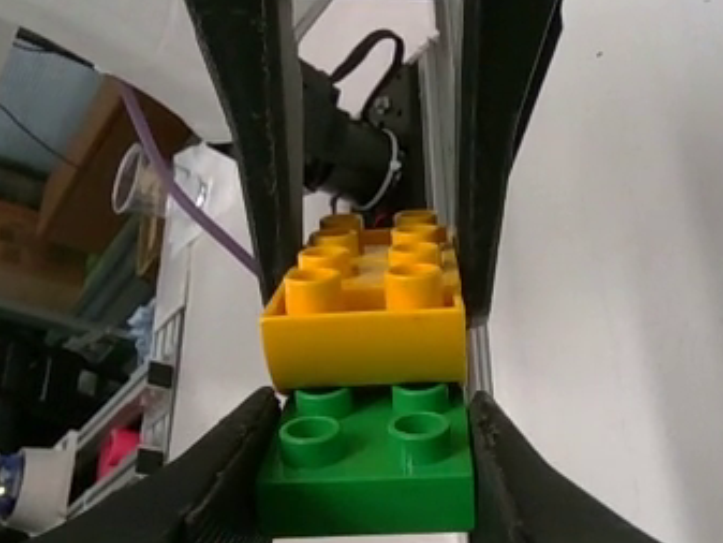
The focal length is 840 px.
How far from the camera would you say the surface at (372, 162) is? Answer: Around 64 centimeters.
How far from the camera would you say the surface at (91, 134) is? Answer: Around 414 centimeters.
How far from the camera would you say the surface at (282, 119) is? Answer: Around 15 centimeters.
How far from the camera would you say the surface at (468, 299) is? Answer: Around 16 centimeters.
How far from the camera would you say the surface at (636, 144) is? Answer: Around 46 centimeters.
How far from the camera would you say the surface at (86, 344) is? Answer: Around 289 centimeters.
